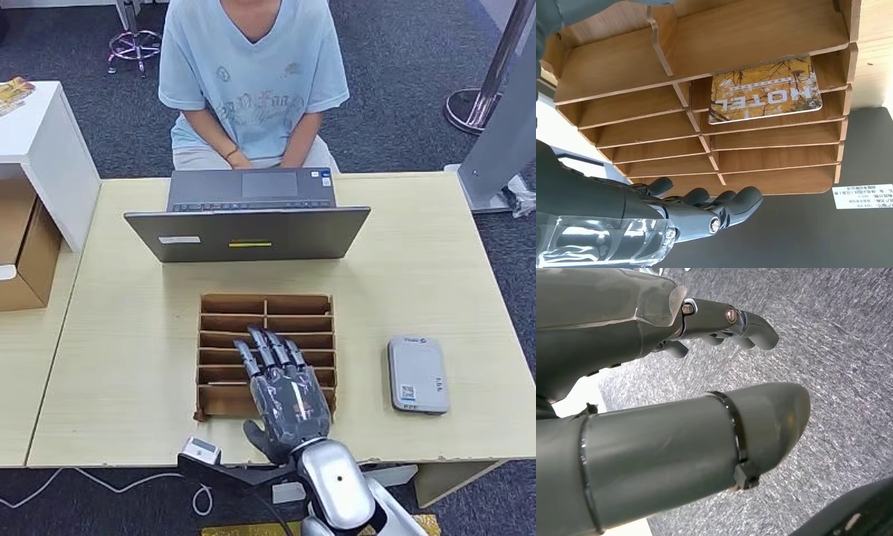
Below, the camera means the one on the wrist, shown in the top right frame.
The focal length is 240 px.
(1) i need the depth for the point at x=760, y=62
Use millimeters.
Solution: about 130 millimeters
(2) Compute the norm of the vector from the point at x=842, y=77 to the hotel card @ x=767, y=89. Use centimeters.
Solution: about 5.2 centimeters
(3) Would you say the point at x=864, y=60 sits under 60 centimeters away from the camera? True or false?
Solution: true
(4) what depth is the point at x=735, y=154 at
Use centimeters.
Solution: about 21.5 centimeters
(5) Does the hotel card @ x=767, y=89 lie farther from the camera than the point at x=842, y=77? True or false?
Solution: false
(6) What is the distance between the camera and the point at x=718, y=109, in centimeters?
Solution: about 12.3 centimeters
